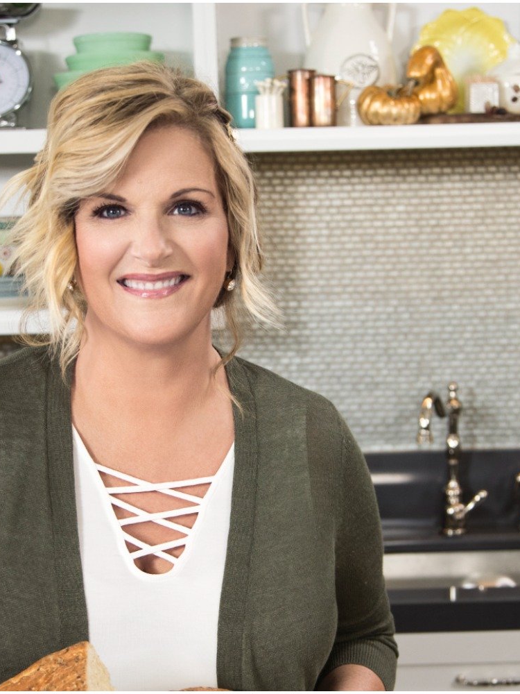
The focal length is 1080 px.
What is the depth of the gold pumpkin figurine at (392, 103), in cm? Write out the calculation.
Endpoints: (356, 103), (420, 103)
Physical span ≈ 13.2 cm
Span in pixels = 420 − 356 = 64 px
Depth = focal length × physical span / span in pixels = 1080 × 13.2 / 64 = 222.8 cm
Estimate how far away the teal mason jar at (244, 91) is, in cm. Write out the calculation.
Endpoints: (249, 37), (249, 128)
Physical span ≈ 18.7 cm
Span in pixels = 128 − 37 = 91 px
Depth = focal length × physical span / span in pixels = 1080 × 18.7 / 91 = 221.9 cm
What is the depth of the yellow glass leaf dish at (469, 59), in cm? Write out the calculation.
Endpoints: (511, 34), (451, 109)
Physical span ≈ 21.1 cm
Span in pixels = √((511 − 451)² + (109 − 34)²) = 96 px
Depth = focal length × physical span / span in pixels = 1080 × 21.1 / 96 = 237.4 cm
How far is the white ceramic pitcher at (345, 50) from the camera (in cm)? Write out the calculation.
Endpoints: (304, 59), (394, 58)
Physical span ≈ 19.0 cm
Span in pixels = √((394 − 304)² + (59 − 58)²) = 90 px
Depth = focal length × physical span / span in pixels = 1080 × 19.0 / 90 = 228.0 cm
